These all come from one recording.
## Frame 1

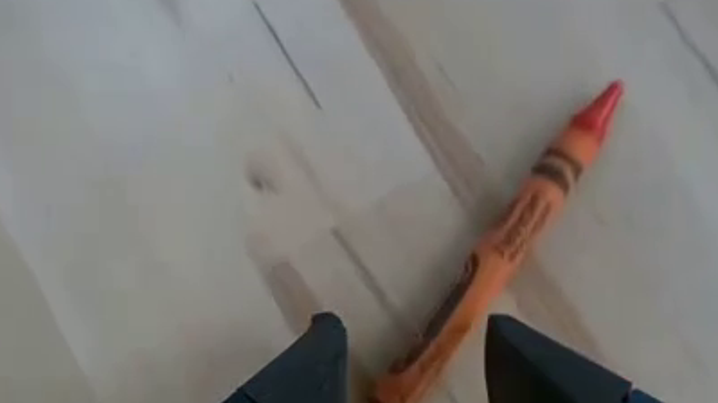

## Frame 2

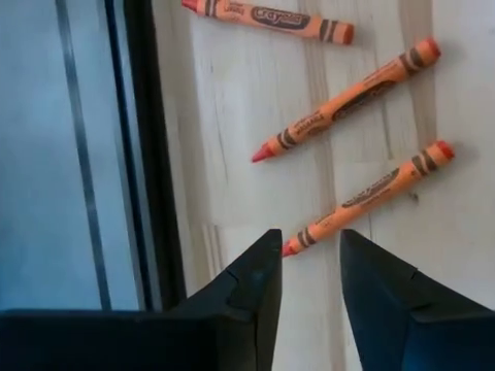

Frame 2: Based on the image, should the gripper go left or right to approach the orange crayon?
right

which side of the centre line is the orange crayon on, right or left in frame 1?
right

